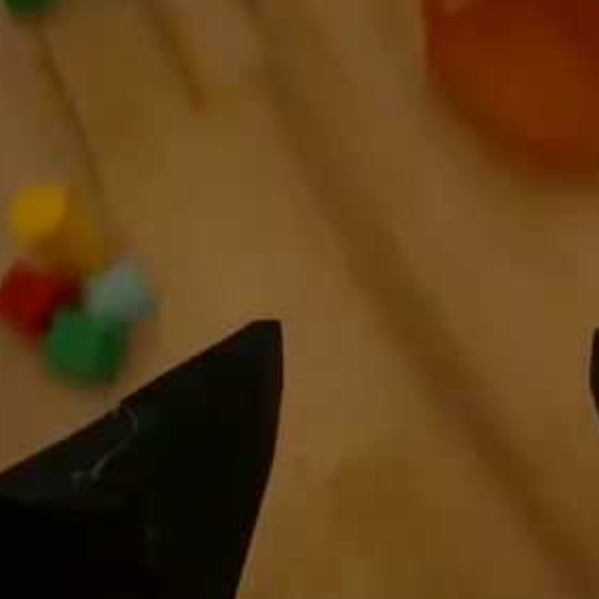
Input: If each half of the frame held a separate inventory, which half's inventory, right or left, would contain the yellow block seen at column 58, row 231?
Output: left
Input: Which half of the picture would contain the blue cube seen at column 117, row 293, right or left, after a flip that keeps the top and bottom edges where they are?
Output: right
